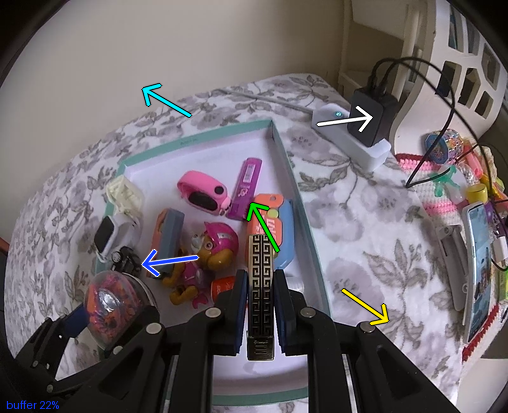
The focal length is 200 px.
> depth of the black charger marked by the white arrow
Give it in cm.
About 16.2 cm.
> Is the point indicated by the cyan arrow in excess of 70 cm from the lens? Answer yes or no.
No.
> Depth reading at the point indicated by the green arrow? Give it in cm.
About 18.4 cm.
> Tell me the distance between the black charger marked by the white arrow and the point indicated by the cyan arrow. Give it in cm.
About 44.9 cm.
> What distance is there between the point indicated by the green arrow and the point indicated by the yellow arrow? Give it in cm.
About 17.4 cm.
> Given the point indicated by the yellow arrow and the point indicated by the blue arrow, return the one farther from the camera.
The point indicated by the blue arrow.
